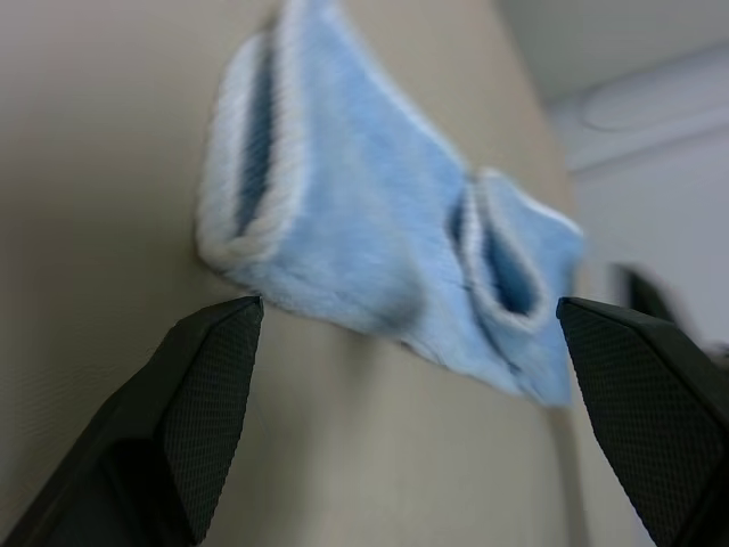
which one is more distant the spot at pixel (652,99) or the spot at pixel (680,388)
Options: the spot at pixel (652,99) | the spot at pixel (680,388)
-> the spot at pixel (652,99)
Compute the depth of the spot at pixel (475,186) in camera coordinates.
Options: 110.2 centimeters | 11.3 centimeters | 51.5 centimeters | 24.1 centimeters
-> 24.1 centimeters
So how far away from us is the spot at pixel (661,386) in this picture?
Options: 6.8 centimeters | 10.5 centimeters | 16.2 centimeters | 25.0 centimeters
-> 6.8 centimeters
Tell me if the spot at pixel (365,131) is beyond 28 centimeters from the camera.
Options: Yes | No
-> No
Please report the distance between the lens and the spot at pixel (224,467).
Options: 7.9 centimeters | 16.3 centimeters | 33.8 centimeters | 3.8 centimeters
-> 7.9 centimeters
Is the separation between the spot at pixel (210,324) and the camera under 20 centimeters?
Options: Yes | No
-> Yes
